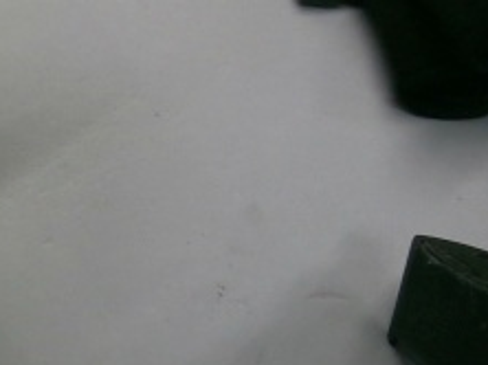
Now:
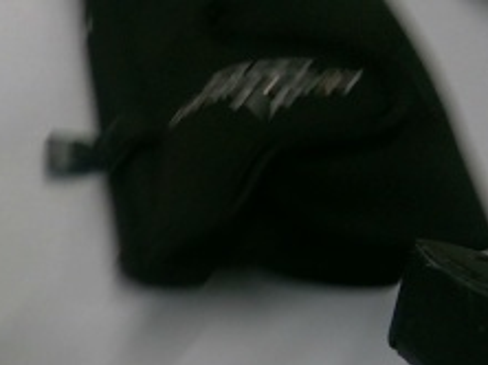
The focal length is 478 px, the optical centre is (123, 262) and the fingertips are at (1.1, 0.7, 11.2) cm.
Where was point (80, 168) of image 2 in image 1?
[329, 4]
